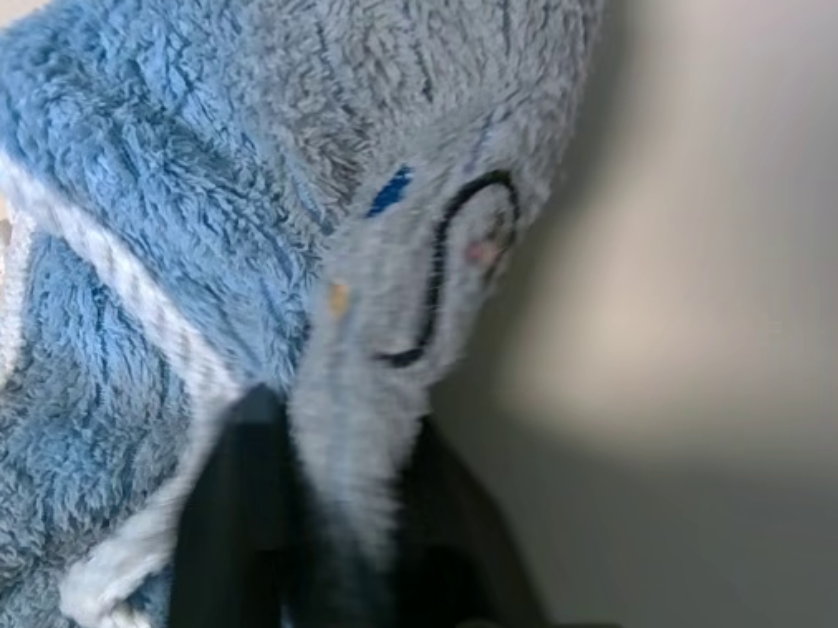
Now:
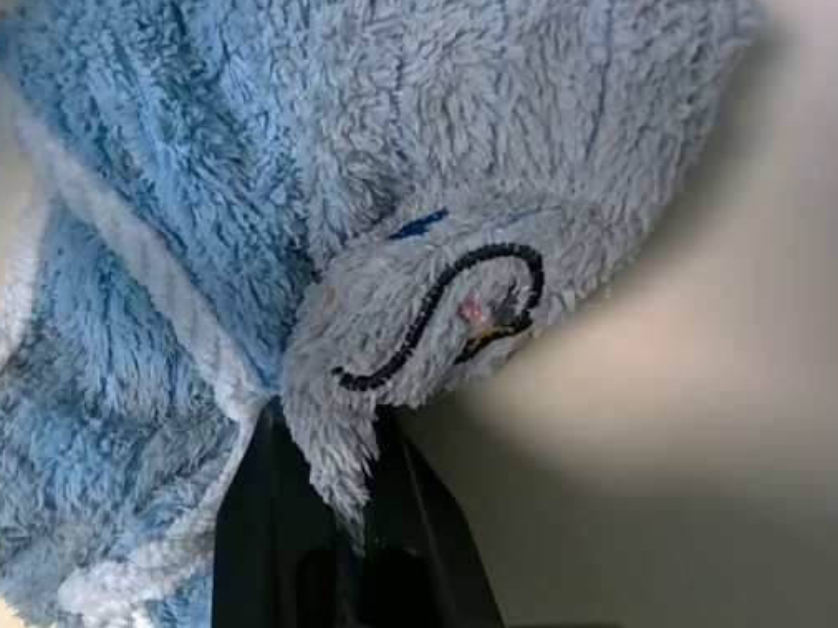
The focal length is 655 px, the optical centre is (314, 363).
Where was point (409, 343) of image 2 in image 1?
moved
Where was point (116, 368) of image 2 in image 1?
moved
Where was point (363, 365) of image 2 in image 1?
moved
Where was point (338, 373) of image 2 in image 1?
moved
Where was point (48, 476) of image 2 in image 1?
moved
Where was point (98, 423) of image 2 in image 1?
moved
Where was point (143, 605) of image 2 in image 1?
out of view
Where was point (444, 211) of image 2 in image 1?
moved
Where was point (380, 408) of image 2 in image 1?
on the gripper
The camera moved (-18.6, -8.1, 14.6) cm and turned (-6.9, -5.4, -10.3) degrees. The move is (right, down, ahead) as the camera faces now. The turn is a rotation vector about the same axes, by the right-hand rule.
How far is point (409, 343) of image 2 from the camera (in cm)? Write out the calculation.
Same point in image 1: it moved, so can't triangulate
Depth by eye ≈ 10.0 cm
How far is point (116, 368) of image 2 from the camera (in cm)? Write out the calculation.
Same point in image 1: it moved, so can't triangulate
Depth by eye ≈ 11.7 cm
